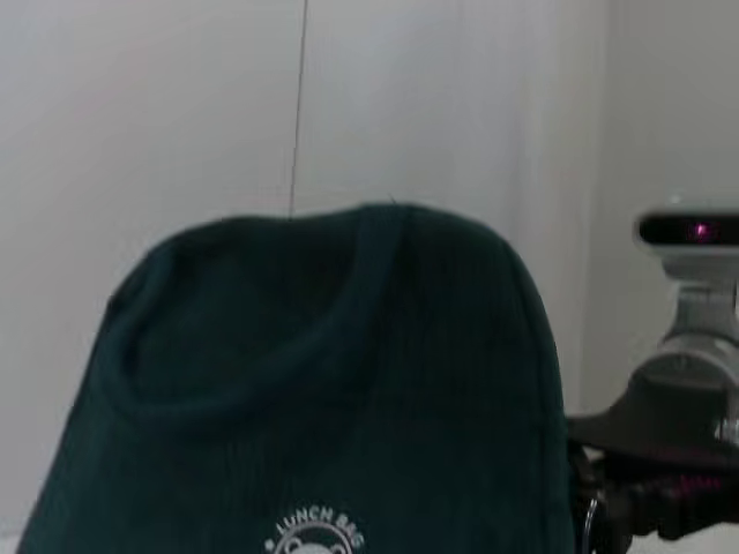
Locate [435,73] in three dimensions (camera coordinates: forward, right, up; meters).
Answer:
(0.921, 0.096, 0.270)

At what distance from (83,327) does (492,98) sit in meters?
0.74

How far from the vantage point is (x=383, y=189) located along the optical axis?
83.3 centimetres

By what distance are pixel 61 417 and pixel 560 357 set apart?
3.513ft

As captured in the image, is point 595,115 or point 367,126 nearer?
point 367,126

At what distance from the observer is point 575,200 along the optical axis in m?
1.41

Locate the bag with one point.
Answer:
(334, 381)

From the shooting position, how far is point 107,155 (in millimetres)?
526

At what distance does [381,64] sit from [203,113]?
28.8 centimetres

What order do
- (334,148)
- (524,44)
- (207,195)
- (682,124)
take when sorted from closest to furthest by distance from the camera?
(207,195) < (334,148) < (524,44) < (682,124)

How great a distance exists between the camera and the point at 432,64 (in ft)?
2.99

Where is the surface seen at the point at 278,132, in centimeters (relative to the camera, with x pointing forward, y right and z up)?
(67.8, -8.0, 14.3)

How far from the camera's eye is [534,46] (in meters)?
1.19

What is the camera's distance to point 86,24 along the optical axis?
1.665 ft

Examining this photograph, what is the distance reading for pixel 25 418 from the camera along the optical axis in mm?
484

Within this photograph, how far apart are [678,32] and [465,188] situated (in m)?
0.77

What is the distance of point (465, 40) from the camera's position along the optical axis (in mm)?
985
